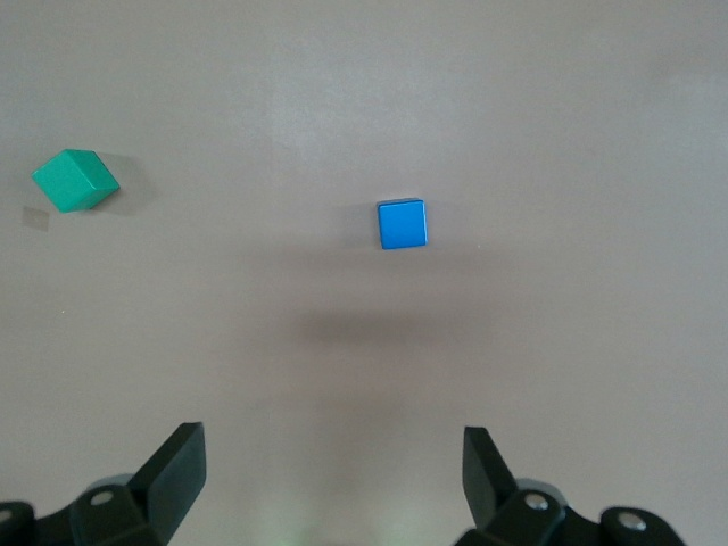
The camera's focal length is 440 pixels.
[request] Roughly how far is the point at [167, 166] from the point at [549, 473] in the actual scene, in cm? Round it.
[reply] 64
[request] i need the depth for the point at [549, 473]
Give it in cm. Round it.
[reply] 61
[request] how far between the point at [133, 333] and the point at [572, 32]
Give it in cm. Round it.
[reply] 63
[request] I'd like the distance from the camera to the point at [167, 166]. Give it in cm. Round it.
[reply] 50
[request] Quick check: how far is the point at [281, 347] from the point at [530, 170], in cm? Round it.
[reply] 37
